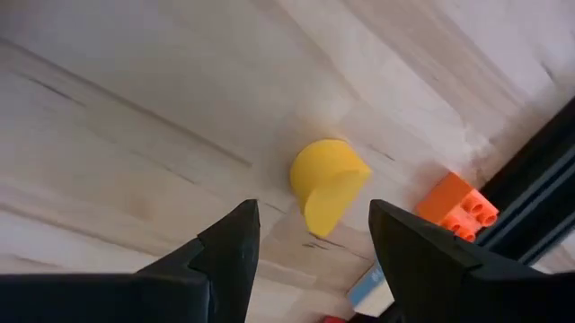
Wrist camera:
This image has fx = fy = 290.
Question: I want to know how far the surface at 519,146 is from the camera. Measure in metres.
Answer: 0.18 metres

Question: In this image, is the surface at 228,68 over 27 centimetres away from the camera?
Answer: no

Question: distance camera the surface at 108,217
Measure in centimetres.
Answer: 14 centimetres

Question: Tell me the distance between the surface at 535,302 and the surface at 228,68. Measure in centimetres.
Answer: 11 centimetres

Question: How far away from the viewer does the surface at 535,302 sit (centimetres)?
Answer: 4 centimetres

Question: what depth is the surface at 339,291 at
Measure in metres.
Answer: 0.21 metres

